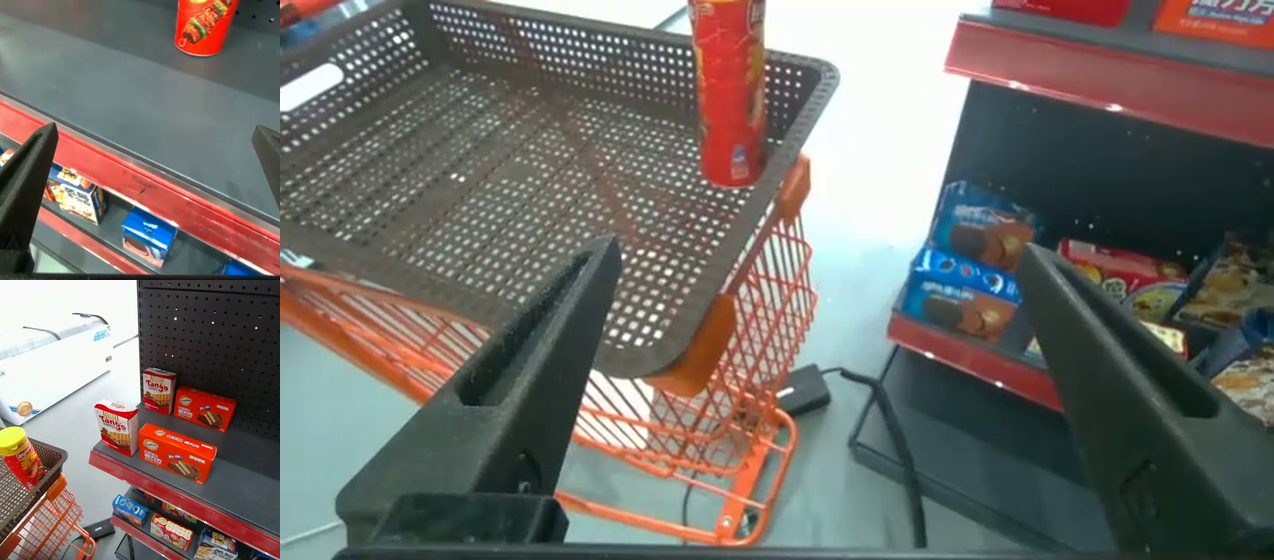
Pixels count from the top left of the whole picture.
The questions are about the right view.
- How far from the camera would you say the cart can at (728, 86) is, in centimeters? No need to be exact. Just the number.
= 39
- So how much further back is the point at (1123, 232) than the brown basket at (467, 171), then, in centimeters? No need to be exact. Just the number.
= 17
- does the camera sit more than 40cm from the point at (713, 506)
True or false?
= True
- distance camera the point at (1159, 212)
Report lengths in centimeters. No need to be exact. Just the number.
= 63
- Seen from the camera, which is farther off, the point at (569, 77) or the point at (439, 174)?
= point at (569, 77)
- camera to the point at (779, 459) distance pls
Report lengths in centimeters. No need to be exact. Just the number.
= 100
